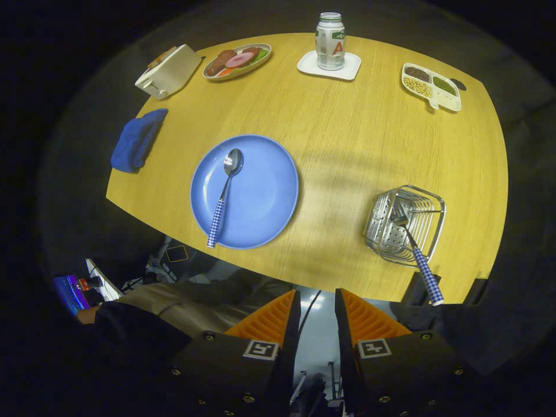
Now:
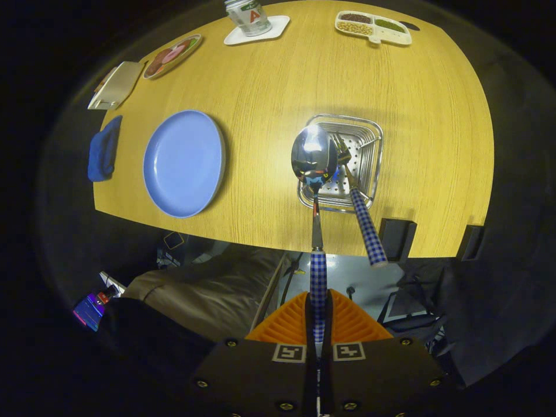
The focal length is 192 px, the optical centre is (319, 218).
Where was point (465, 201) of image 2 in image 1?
[477, 259]
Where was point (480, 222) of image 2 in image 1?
[486, 276]
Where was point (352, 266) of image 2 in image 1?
hidden
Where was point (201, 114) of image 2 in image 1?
[277, 145]
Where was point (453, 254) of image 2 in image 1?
[461, 301]
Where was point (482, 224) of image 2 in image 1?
[486, 277]
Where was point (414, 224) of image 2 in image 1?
[438, 277]
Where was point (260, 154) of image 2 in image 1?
[324, 200]
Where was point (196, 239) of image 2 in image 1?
[201, 258]
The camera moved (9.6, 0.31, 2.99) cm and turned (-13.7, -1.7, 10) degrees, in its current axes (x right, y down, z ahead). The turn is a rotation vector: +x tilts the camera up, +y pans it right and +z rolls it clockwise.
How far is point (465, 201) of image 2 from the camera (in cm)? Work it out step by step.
Same point in image 1: (477, 259)
Lens distortion: too large to triangulate
Depth: about 26.8 cm
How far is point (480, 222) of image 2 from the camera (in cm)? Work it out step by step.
Same point in image 1: (486, 276)
Lens distortion: too large to triangulate
Depth: about 27.5 cm
